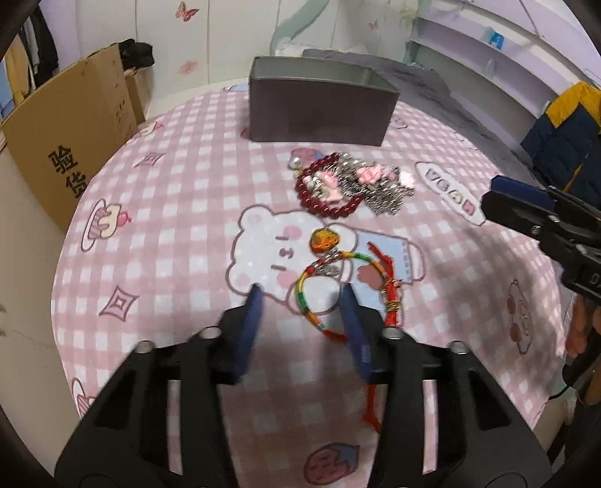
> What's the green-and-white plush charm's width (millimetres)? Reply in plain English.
No green-and-white plush charm in view, so I can't say.
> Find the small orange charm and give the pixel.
column 324, row 240
